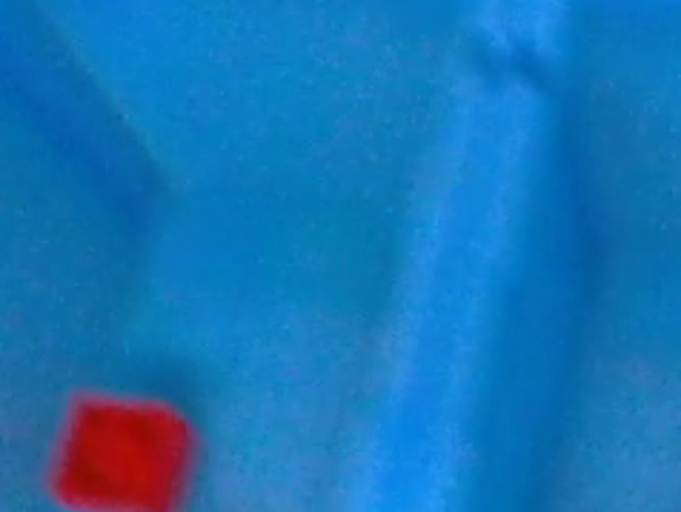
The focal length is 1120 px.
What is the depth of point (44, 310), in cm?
33.0
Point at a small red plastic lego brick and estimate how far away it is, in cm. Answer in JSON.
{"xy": [124, 459], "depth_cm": 32.7}
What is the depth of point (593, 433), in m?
0.331
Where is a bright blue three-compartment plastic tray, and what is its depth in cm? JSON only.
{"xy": [505, 244], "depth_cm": 23.3}
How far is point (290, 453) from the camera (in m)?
0.343
